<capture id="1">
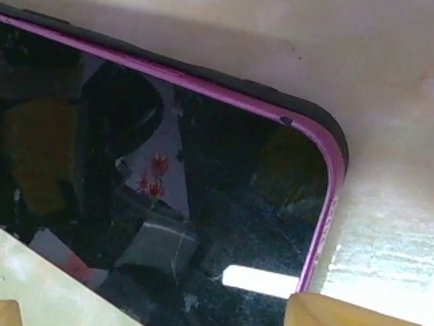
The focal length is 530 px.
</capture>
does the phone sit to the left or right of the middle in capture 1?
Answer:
left
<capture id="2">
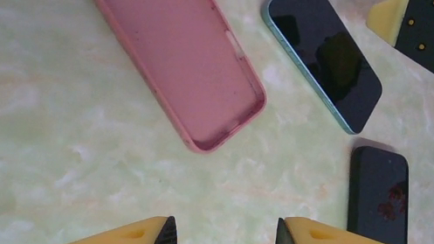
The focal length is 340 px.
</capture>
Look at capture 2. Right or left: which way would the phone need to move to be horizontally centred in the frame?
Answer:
left
